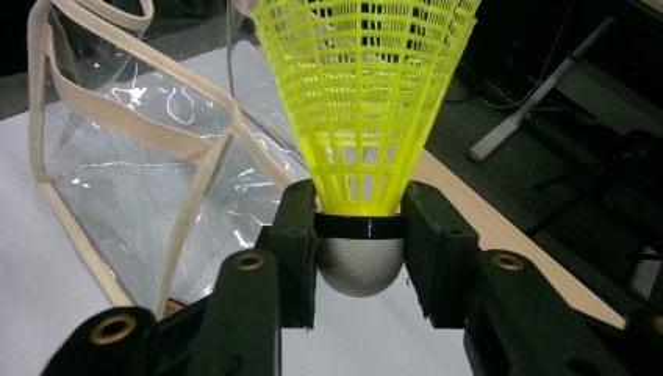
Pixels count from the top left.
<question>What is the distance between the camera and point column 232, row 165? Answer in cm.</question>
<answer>about 39.7 centimetres</answer>
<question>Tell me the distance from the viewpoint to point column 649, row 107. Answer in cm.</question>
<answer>about 116.0 centimetres</answer>
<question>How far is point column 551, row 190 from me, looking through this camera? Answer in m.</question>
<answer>about 1.359 metres</answer>
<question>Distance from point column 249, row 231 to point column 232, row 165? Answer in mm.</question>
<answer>about 86 millimetres</answer>
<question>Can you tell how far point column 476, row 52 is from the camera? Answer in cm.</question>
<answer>about 168.4 centimetres</answer>
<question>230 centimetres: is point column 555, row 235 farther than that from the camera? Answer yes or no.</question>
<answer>no</answer>
